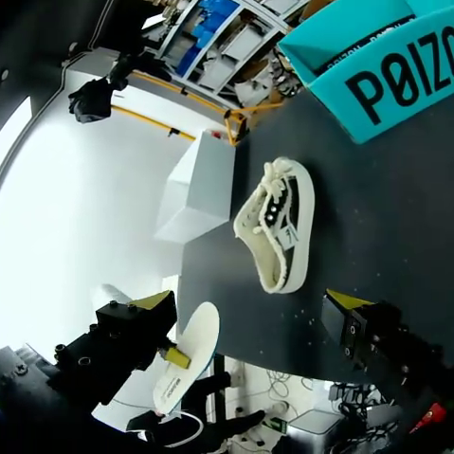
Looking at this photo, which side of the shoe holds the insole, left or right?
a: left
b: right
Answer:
a
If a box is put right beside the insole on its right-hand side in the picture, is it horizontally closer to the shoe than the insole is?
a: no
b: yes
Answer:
b
